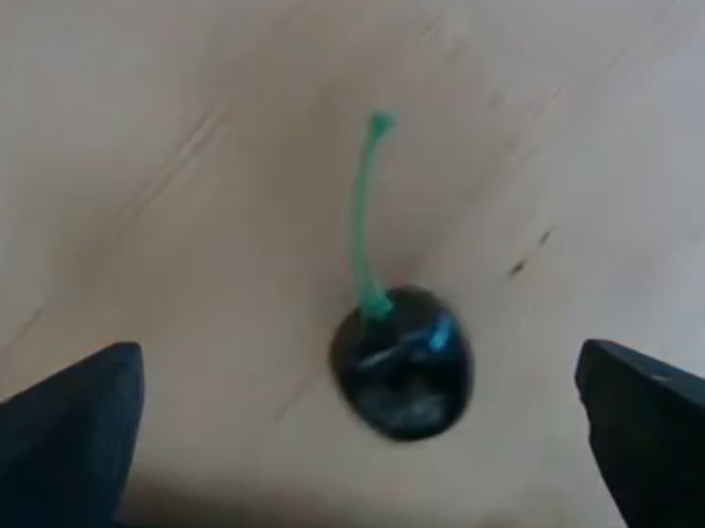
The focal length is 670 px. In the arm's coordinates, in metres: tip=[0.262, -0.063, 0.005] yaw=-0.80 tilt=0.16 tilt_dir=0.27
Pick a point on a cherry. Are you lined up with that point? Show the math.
Cherry: pixel (401, 366)
Spot straight below the gripper: (341, 368)
Error right in the image ~ 0.009 m
Error up in the image ~ 0.001 m
Image right, in the arm's axes = (cos(yaw), sin(yaw)) = (cos(-0.80), sin(-0.80)) = (0.697, -0.717)
Image up, in the arm's axes = (-sin(yaw), cos(yaw)) = (0.717, 0.697)
Move = error right * image right + error up * image up = 0.009 * (0.697, -0.717) + 0.001 * (0.717, 0.697) = (0.007, -0.006) m
New position = tip + move = (0.262, -0.063) + (0.007, -0.006) = (0.269, -0.069) m
Length of the move = sqrt(0.007**2 + (-0.006)**2) = 0.009 m
Lined up (within 0.02 m)? 0.009 < 0.02, so yes
